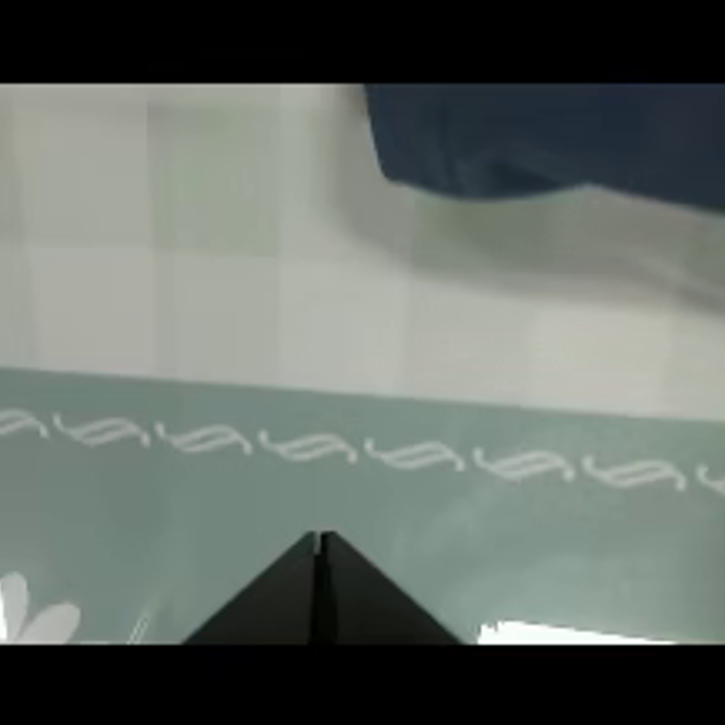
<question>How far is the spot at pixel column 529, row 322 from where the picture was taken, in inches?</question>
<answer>9.9 in</answer>
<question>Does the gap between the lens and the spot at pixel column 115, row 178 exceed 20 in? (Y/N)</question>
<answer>N</answer>
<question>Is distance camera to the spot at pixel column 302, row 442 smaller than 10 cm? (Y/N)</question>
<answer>N</answer>
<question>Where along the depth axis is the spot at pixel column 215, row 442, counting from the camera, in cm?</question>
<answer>26.5 cm</answer>
